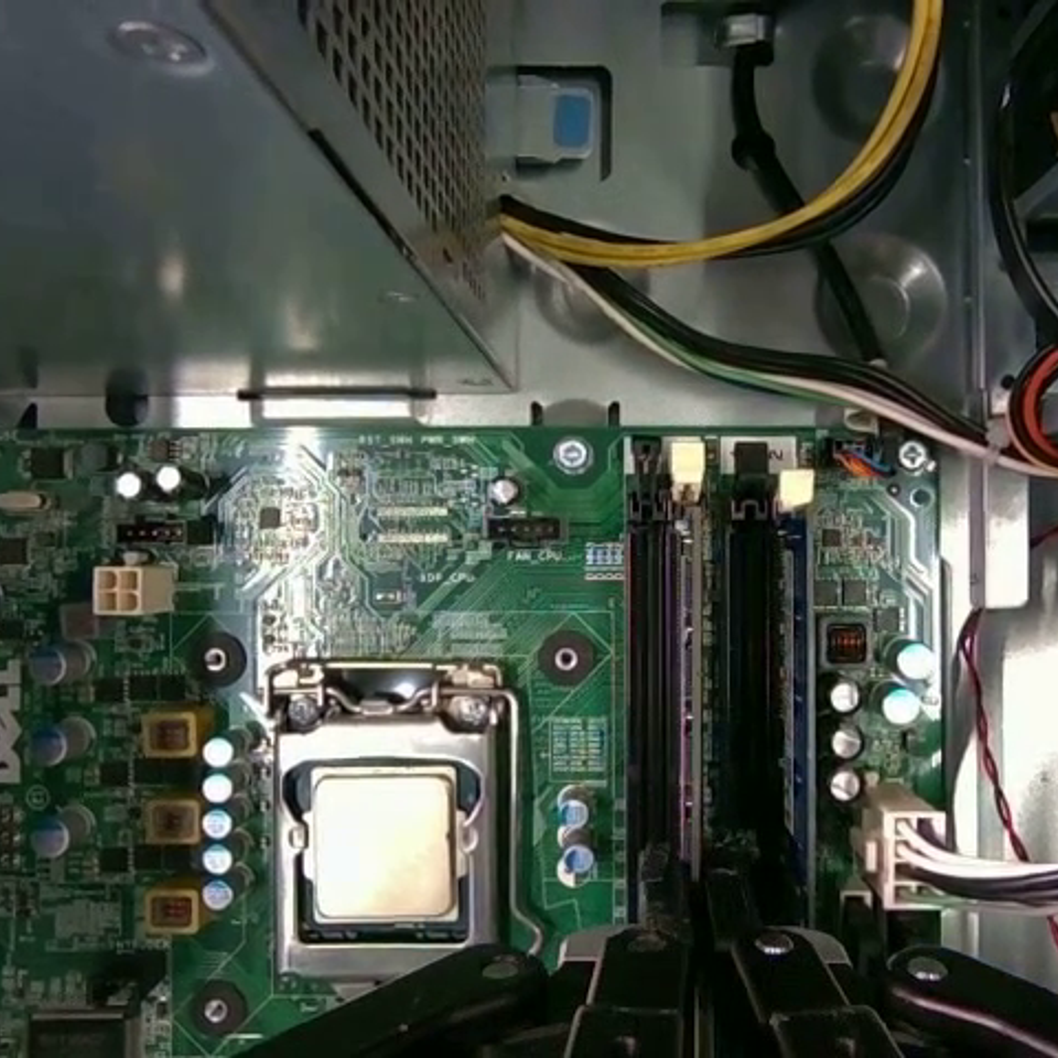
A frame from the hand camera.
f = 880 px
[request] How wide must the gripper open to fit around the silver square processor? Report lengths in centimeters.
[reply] Roughly 3.0 cm
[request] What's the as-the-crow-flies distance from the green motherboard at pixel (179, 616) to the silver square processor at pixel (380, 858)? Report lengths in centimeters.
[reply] Roughly 6.7 cm
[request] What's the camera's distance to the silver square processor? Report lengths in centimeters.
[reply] Roughly 18.1 cm
